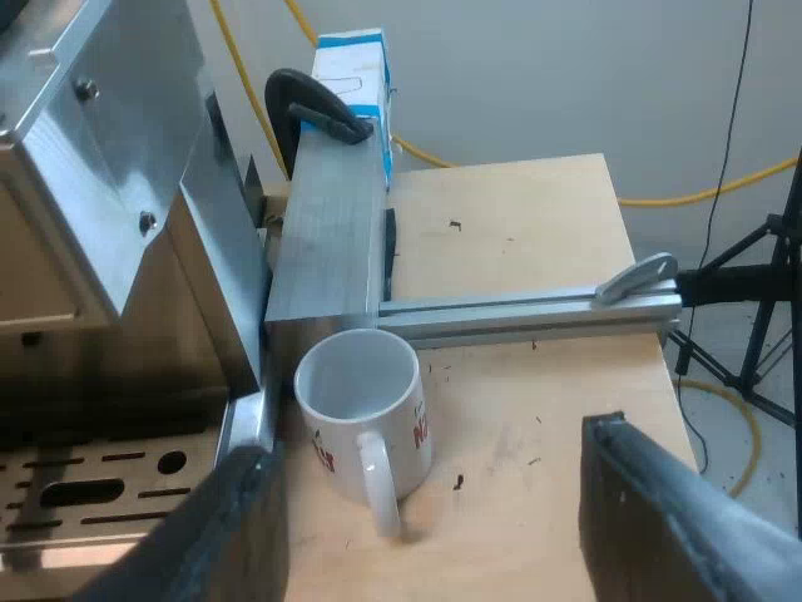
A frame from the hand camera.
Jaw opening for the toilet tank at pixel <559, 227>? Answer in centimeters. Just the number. no toilet tank in view
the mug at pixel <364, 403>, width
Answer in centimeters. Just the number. 7.9
